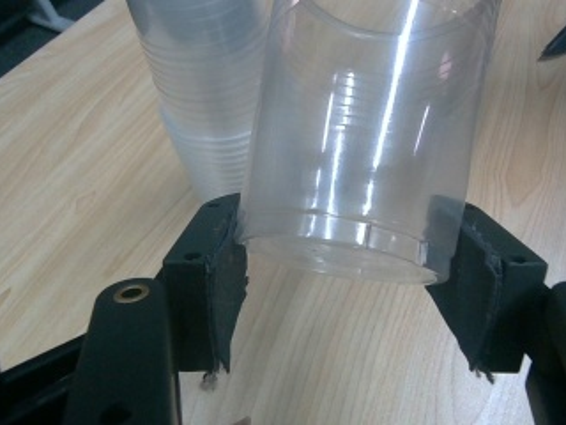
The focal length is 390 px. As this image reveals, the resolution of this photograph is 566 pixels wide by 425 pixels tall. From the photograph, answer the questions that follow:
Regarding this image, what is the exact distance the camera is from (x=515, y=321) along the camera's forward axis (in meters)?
0.073

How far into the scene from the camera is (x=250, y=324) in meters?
0.224

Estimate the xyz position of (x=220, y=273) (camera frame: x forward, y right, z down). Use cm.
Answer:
(7.9, -1.3, 1.2)

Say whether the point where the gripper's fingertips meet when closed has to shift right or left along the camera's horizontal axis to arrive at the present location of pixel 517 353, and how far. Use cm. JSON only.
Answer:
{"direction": "right", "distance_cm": 3.3}

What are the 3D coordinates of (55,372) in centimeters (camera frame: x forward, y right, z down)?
(6.5, -3.7, 2.6)

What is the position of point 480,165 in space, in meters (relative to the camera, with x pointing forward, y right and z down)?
(0.270, 0.142, -0.034)

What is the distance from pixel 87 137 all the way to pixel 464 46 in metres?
0.325

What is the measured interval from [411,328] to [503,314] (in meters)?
0.151

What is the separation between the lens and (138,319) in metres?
0.063

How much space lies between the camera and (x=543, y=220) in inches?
9.44

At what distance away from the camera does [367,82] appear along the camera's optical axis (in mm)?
75

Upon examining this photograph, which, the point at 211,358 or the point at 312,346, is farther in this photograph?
the point at 312,346

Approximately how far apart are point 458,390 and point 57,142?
34.6 centimetres

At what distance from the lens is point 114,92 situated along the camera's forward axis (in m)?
0.361

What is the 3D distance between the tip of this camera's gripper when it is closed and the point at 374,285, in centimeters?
12.8

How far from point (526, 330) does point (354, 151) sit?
0.161 feet

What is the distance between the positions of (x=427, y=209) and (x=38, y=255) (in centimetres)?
27.5

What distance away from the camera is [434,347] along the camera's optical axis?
0.205 metres

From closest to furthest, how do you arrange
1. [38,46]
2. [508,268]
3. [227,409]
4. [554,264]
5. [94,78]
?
[508,268]
[227,409]
[554,264]
[94,78]
[38,46]

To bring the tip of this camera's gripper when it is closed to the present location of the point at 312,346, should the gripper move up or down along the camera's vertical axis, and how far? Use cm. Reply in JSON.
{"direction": "down", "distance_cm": 6.7}

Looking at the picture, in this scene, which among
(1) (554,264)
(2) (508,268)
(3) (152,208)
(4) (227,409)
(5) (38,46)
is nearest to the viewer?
(2) (508,268)

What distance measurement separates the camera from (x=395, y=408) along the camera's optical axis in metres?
0.191

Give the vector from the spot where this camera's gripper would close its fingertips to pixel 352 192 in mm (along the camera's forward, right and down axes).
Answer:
(-39, -1, -12)

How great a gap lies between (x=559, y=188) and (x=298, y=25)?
0.836 ft

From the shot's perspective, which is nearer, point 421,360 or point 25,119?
point 421,360

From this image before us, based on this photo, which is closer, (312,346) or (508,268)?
(508,268)

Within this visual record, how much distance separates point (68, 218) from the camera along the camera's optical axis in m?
0.283
